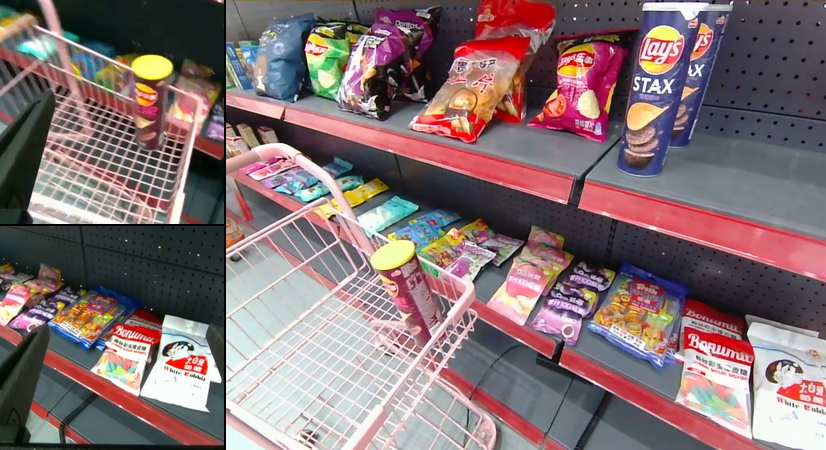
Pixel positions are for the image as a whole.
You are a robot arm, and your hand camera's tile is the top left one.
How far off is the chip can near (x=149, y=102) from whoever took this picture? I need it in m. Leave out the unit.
0.429
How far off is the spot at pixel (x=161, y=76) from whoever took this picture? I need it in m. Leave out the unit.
0.391
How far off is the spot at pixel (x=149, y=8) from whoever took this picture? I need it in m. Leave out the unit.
0.808
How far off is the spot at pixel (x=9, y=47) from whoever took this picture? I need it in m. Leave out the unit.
0.933
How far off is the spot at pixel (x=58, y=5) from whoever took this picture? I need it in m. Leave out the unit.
0.995
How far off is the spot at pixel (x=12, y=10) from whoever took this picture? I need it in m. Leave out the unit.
1.095
